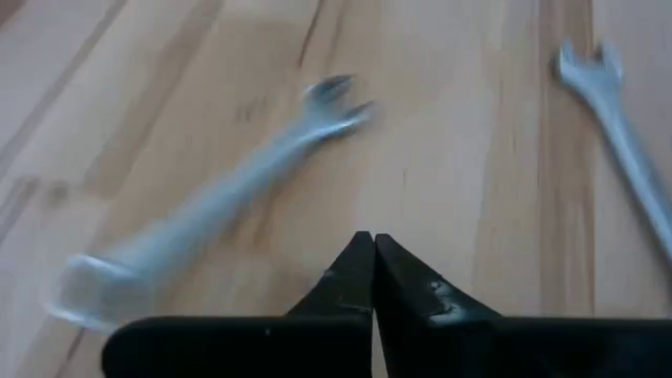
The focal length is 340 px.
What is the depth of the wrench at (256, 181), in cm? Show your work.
True span ≈ 13.2 cm
Endpoints: (65, 318), (366, 103)
Apparent span = √((366 − 65)² + (318 − 103)²) = 370 px
Distance from the camera = focal length × true span ÷ apparent span = 340 × 13.2 ÷ 370 = 12.1 cm
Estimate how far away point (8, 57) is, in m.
0.147
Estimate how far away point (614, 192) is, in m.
0.133
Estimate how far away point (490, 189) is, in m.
0.132
